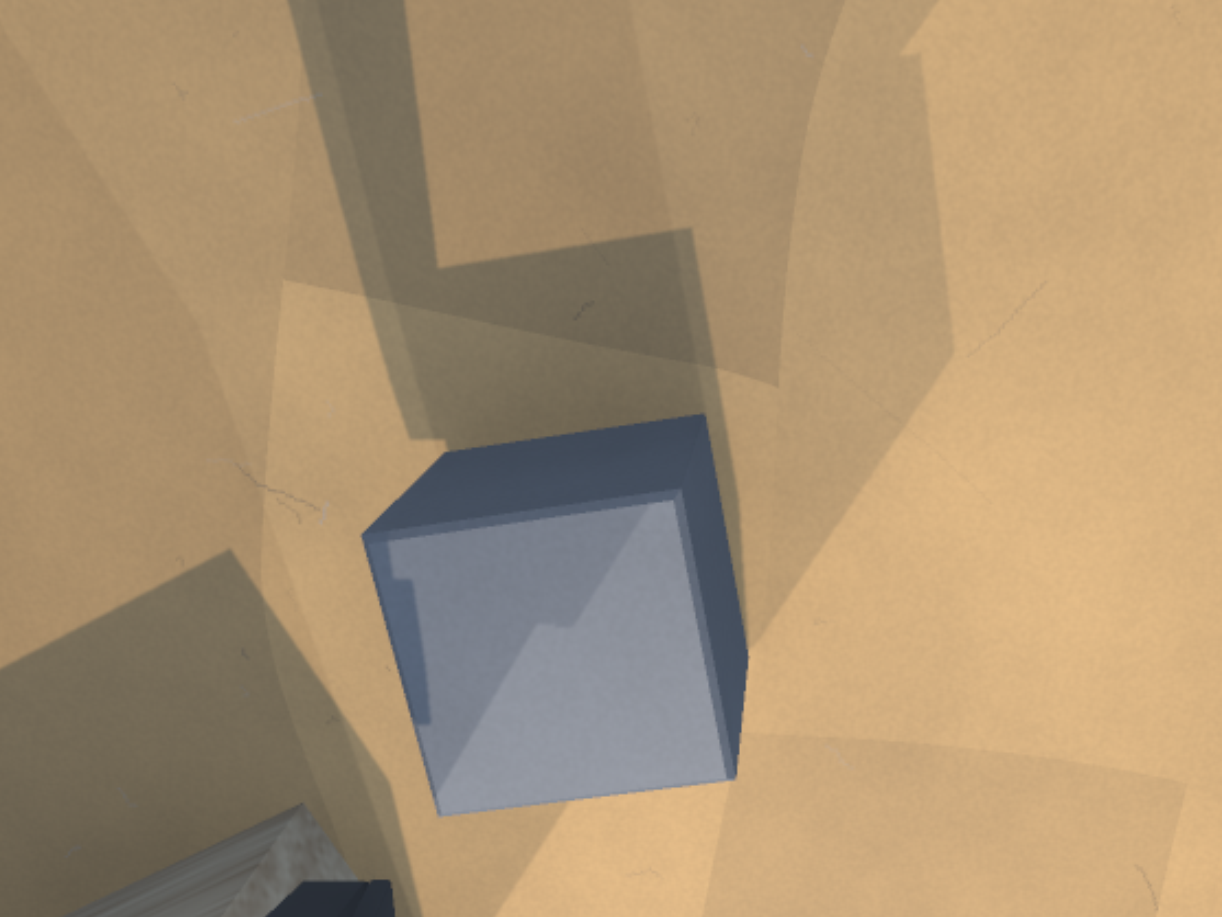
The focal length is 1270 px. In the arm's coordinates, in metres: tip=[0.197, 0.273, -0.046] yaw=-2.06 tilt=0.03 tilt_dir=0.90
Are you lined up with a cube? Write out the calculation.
Cube: at (567, 617)
Where the gripper would land: (860, 674)
Gap right in the picture ≈ -0.031 m
Gap up in the picture ≈ 0.021 m
Picture right, in the arm's axes = (cos(yaw), sin(yaw)) = (cos(-2.06), sin(-2.06)) = (-0.470, -0.883)
Picture up, in the arm's axes = (-sin(yaw), cos(yaw)) = (0.883, -0.470)
Move = gap right × picture right + gap up × picture up = -0.031 × (-0.470, -0.883) + 0.021 × (0.883, -0.470) = (0.033, 0.018) m
New position = tip + move = (0.197, 0.273) + (0.033, 0.018) = (0.230, 0.291) m
Length of the move = √(0.033² + 0.018²) = 0.038 m
Lined up (within 0.02 m)? 0.038 ≥ 0.02, so no
